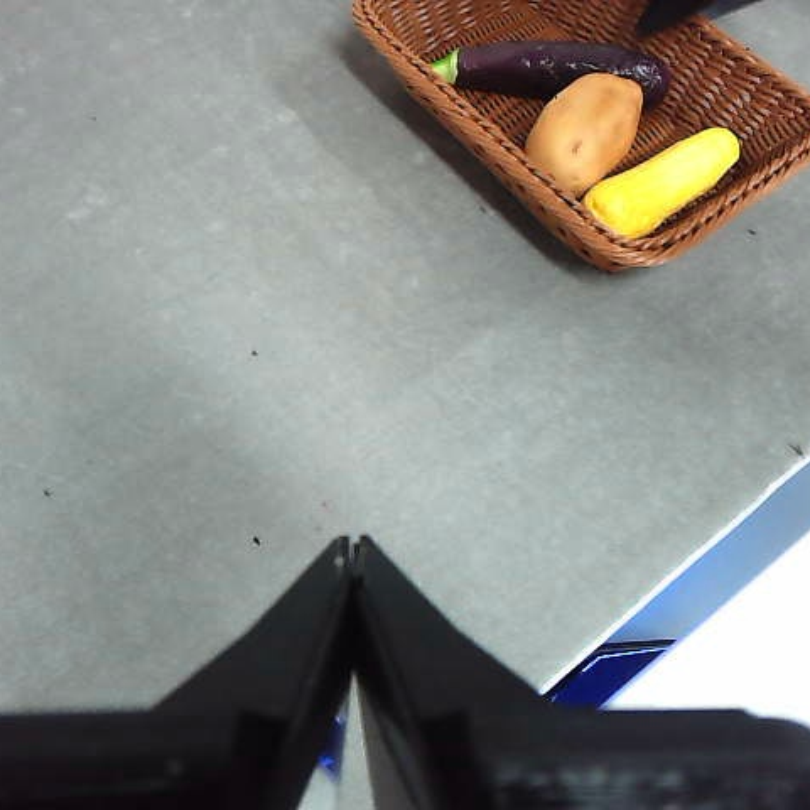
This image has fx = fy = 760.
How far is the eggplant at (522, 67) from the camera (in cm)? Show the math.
Real span ~ 16.1 cm
Endpoints: (434, 61), (668, 79)
Span in the image = sqrt((668 - 434)**2 + (79 - 61)**2) = 235 px
Depth = focal length * real span / span in the image = 760 * 16.1 / 235 = 52.1 cm
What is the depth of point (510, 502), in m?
0.43
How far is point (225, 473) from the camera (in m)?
0.44
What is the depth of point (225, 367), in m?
0.47
